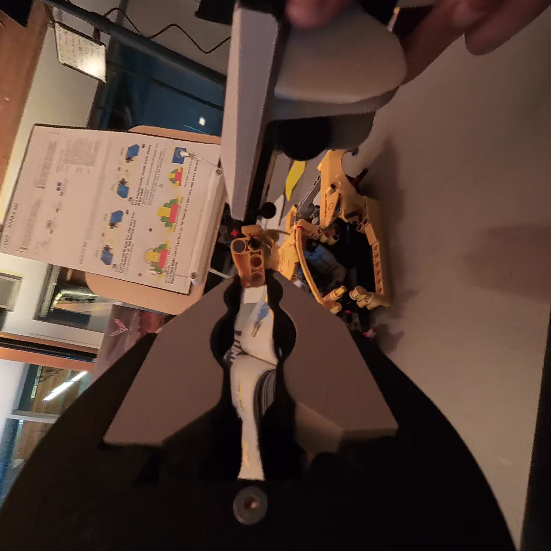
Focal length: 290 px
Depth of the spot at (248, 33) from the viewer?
10.0 centimeters.
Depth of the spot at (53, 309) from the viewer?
348.5 centimeters.
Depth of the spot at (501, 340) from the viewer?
14.1 centimeters.
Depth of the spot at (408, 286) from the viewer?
20.8 centimeters.
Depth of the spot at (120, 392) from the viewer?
6.9 centimeters.
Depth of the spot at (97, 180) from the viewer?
57.1 centimeters.
